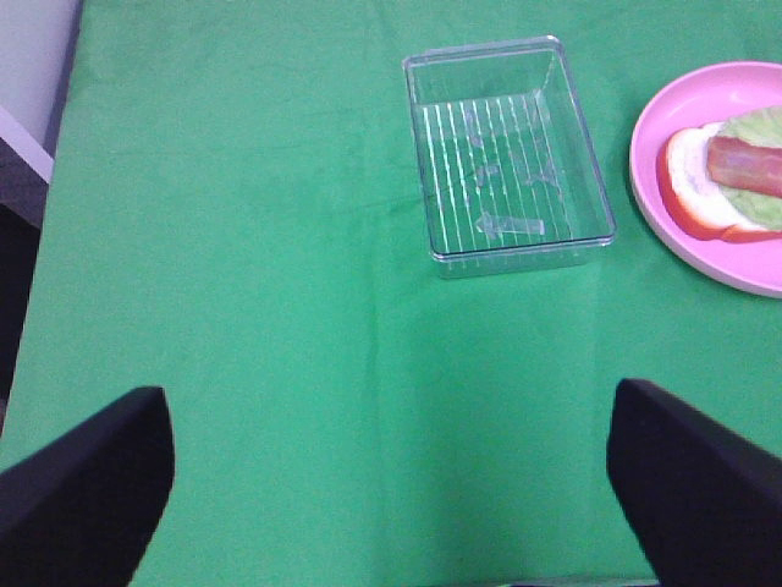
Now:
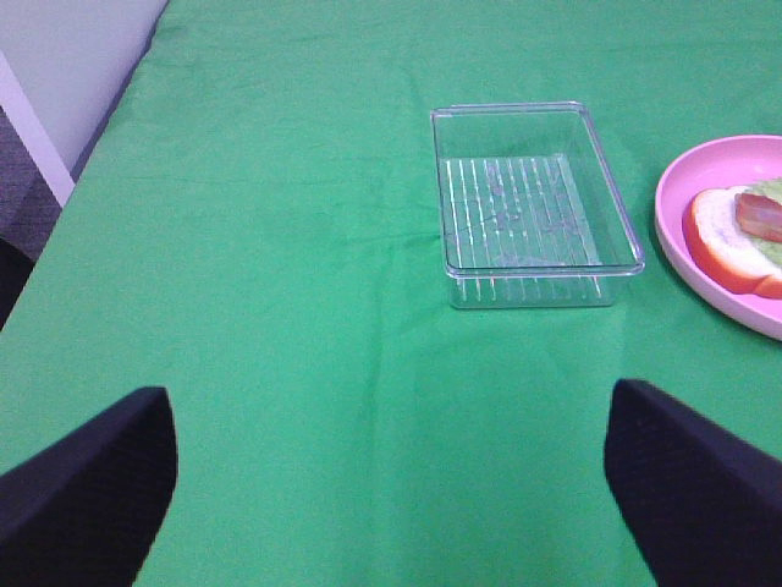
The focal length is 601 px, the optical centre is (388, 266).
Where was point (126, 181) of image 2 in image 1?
[102, 159]
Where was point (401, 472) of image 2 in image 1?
[404, 442]
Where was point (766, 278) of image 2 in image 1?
[732, 227]
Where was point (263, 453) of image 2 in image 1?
[282, 435]
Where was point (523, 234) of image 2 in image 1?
[503, 190]
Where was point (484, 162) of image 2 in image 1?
[461, 106]
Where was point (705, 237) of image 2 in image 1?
[677, 187]
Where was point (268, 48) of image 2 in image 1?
out of view
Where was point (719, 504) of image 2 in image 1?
on the gripper
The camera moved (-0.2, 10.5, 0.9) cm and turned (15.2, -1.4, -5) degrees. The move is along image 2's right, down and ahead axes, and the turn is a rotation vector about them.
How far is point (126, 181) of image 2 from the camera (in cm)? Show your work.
Match in image 1: (102, 159)
Lens distortion: small
With the camera's turn undone = (102, 159) rotated by (-15.2, 1.4, 5) degrees = (128, 297)
Disparity in y = 297 - 181 = 116 px
Pixels from centre = 297 - 266 = 31 px
Depth = (focal length × move down - pixels from centre × move ahead) / disparity = (601 × 10.5 - 31 × 0.9) / 116 = (6310.5 - 27.9) / 116 = 6282.6 / 116 = 54.2 cm
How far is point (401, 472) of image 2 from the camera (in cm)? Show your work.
Match in image 1: (404, 442)
Lens distortion: small
With the camera's turn undone = (404, 442) rotated by (-15.2, 1.4, 5) degrees = (397, 636)
Disparity in y = 636 - 472 = 164 px
Pixels from centre = 636 - 266 = 370 px
Depth = (focal length × move down - pixels from centre × move ahead) / disparity = (601 × 10.5 - 370 × 0.9) / 164 = (6310.5 - 333) / 164 = 5977.5 / 164 = 36.4 cm
